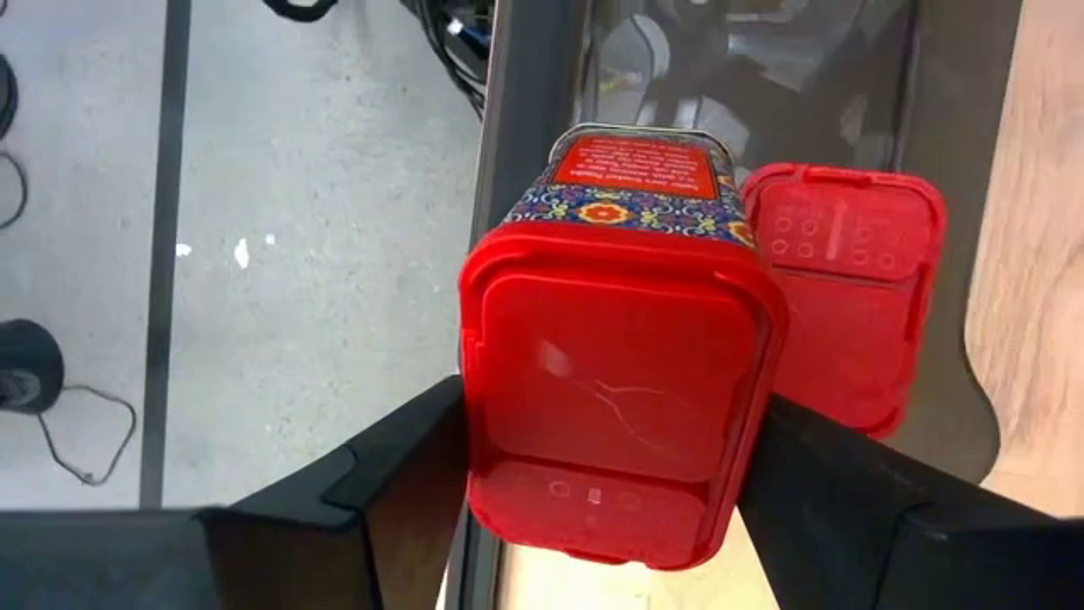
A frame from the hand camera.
<question>Find the distance between the red lid at (627, 321) and the camera. Roughly is fine. Spell it out.</question>
<answer>Eight centimetres.</answer>
<question>What would you say the width of the red lid at (627, 321) is? Roughly is fine. Spell it out.</question>
<answer>Five centimetres.</answer>
